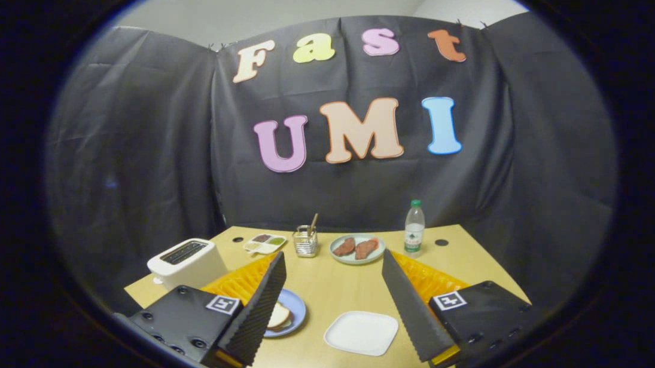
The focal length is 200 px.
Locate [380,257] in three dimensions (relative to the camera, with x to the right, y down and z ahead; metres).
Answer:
(0.176, 0.287, 0.601)

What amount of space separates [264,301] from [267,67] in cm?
113.6

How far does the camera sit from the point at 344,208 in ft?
3.009

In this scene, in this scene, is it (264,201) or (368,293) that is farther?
(264,201)

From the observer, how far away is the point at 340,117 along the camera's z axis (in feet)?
2.667

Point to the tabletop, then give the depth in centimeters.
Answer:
(331, 282), 51.0 centimeters

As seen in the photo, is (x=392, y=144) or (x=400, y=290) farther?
(x=392, y=144)

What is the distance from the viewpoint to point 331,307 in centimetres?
40.1

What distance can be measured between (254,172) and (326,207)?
0.437m

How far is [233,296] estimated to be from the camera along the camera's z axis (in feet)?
0.253

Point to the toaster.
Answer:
(186, 262)

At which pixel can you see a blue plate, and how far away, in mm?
(297, 309), 376 mm

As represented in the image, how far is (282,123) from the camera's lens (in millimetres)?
894

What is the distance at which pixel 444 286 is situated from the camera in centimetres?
7.8

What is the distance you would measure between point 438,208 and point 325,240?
1.714 ft

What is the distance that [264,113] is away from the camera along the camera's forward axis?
0.911m

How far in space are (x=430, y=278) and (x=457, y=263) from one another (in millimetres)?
563

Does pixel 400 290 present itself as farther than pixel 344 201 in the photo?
No

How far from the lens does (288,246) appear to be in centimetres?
74.8

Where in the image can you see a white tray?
(361, 333)

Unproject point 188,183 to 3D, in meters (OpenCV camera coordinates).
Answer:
(-0.745, 0.003, 0.859)
